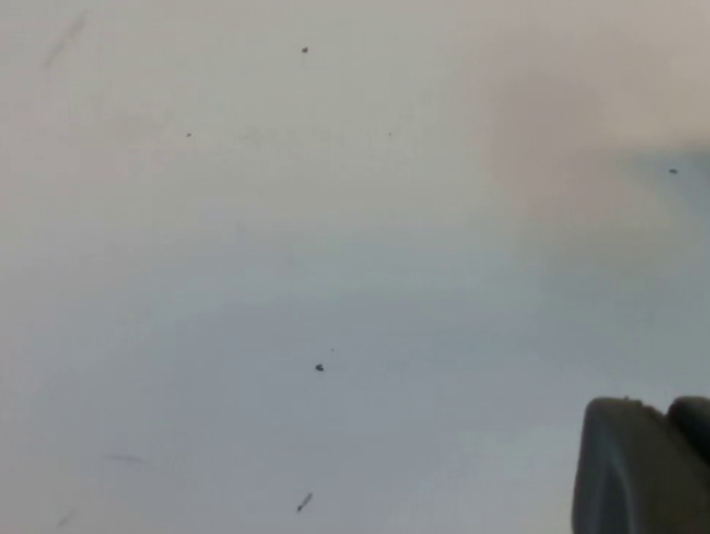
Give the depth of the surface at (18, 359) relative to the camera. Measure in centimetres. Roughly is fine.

Roughly 32 cm

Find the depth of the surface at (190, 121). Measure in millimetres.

Roughly 418 mm

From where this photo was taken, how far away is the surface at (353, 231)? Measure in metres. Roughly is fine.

Roughly 0.36 m

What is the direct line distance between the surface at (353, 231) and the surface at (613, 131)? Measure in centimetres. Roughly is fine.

Roughly 13 cm

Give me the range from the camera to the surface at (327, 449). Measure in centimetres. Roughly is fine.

Roughly 29 cm

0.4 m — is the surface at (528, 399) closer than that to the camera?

Yes

